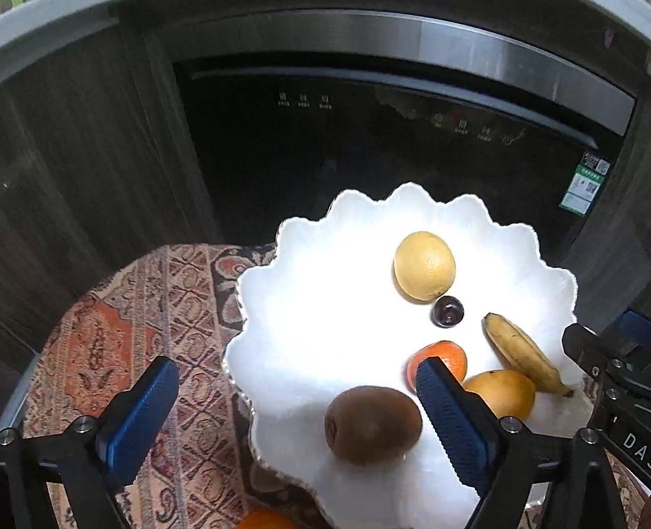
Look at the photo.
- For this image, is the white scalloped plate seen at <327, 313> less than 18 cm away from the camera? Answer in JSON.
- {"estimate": false}
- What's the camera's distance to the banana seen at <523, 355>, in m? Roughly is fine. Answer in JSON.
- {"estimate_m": 0.21}
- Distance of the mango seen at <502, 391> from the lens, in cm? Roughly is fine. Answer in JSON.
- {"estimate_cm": 19}
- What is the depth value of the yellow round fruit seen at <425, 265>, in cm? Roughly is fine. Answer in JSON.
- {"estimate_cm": 25}
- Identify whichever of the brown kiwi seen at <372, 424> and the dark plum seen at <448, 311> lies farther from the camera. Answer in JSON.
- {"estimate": "dark plum"}
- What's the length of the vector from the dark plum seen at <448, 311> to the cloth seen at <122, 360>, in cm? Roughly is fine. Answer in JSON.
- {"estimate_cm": 30}
